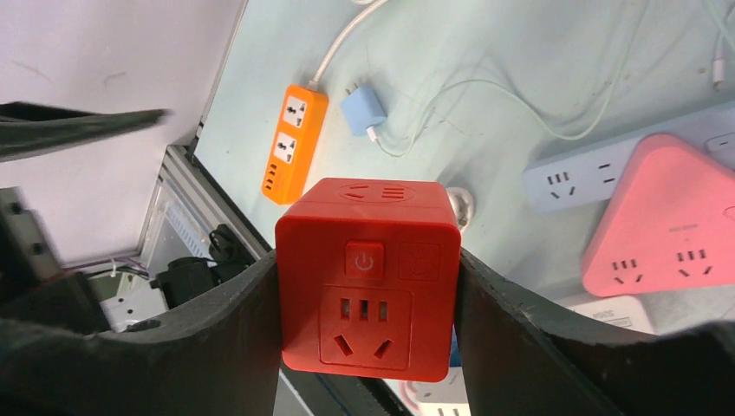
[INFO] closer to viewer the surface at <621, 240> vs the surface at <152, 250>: surface at <621, 240>
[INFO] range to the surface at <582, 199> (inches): 12.4
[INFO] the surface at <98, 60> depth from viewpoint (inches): 21.1
